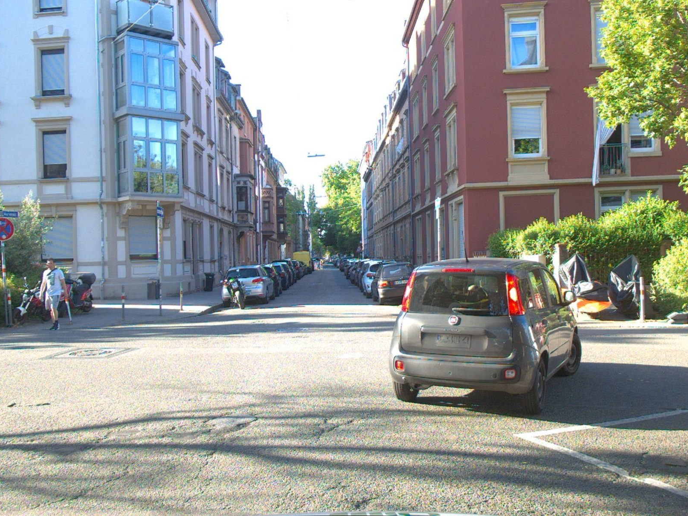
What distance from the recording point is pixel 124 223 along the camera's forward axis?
2867 centimetres

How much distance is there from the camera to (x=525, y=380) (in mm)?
6723

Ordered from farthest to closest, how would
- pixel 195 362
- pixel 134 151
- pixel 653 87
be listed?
pixel 134 151 → pixel 653 87 → pixel 195 362

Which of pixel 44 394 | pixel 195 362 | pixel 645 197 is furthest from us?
pixel 645 197

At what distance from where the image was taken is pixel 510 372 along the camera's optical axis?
679cm

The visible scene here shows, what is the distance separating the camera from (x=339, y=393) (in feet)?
26.1

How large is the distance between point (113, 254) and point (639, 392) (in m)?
24.3

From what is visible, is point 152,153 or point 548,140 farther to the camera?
point 152,153

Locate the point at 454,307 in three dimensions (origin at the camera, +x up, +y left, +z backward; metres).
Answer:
(-0.48, -1.13, -7.10)

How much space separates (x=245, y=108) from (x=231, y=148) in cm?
772

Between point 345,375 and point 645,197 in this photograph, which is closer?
point 345,375

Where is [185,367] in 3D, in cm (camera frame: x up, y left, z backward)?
(-151, 230, -1009)

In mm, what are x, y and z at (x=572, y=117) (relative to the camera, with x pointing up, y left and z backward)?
(5017, -8589, -25989)

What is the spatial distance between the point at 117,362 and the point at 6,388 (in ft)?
6.26

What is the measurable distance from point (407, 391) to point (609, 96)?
44.1 feet

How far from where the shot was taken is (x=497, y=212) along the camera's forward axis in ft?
86.5

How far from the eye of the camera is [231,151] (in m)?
49.1

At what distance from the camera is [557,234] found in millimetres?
22092

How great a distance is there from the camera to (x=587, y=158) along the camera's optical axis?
2591cm

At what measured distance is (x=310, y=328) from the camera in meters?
15.3

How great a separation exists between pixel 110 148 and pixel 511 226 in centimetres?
1639

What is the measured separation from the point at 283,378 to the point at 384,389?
1.71 metres
